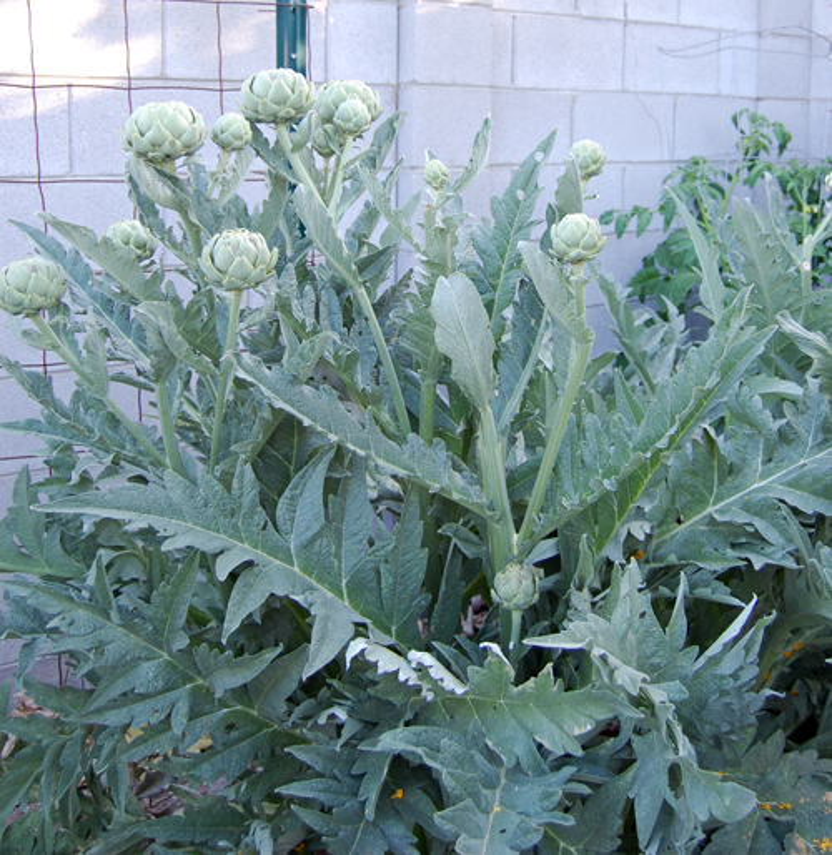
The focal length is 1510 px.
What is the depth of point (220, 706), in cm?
201.9
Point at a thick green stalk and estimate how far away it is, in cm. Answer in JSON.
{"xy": [561, 420], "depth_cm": 189.5}
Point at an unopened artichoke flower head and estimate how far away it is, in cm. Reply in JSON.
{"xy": [163, 132], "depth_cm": 192.9}
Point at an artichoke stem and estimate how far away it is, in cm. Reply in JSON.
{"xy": [225, 376], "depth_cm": 192.8}
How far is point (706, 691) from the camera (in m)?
1.857
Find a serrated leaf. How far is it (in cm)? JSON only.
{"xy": [465, 336], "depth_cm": 184.0}
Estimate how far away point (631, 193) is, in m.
5.253
